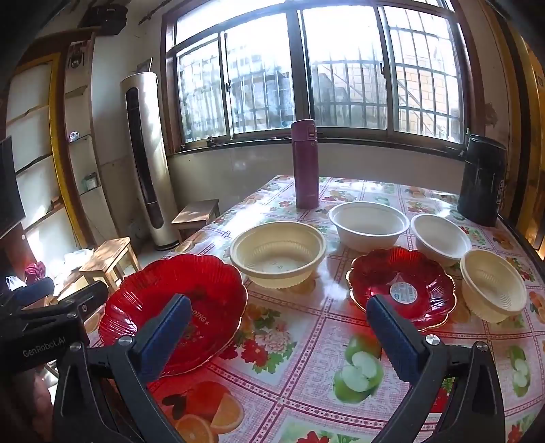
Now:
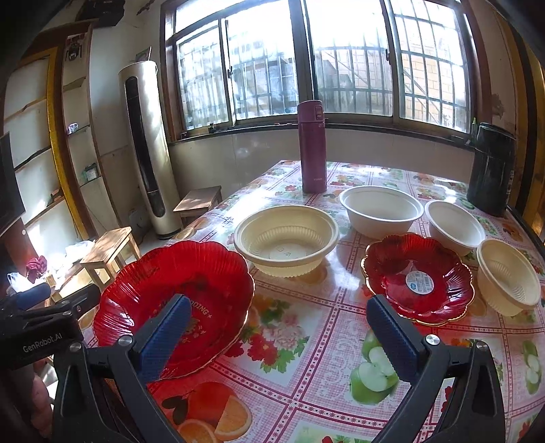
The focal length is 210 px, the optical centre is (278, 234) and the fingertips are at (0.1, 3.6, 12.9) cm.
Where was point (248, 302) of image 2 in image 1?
[241, 310]
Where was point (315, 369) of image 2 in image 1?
[302, 370]
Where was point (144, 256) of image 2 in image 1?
[146, 267]
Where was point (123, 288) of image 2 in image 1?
[127, 296]
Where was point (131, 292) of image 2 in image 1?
[135, 300]
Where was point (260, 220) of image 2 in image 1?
[254, 235]
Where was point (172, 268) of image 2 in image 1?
[172, 278]
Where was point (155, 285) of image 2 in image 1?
[157, 294]
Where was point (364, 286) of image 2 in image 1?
[349, 296]
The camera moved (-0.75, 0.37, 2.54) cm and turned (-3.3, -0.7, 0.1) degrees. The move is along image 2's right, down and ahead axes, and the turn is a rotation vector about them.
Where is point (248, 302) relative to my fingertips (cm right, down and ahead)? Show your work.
In image 1: (241, 310)
Lens distortion: small
Corrected for the turn = (241, 310) rotated by (3.3, 0.7, -0.1) degrees = (244, 297)
Parallax in y = 297 − 302 = -5 px, too small to triangulate
Depth by eye ≈ 19.0 cm
Right of the camera ≈ -2.9 cm
Down from the camera ≈ 6.4 cm
From the fingertips = (right, down, depth) − fingertips = (-2.9, 6.4, 19.0) − (0.1, 3.6, 12.9) = (-3.0, 2.8, 6.1) cm
Between the fingers? no
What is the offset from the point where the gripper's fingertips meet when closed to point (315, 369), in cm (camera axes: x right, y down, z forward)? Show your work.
In image 1: (302, 370)
Lens distortion: too large to triangulate
Depth by eye ≈ 16.4 cm
Right of the camera ≈ 3.4 cm
Down from the camera ≈ 12.5 cm
From the fingertips = (right, down, depth) − fingertips = (3.4, 12.5, 16.4) − (0.1, 3.6, 12.9) = (3.3, 8.9, 3.5) cm
Between the fingers? no
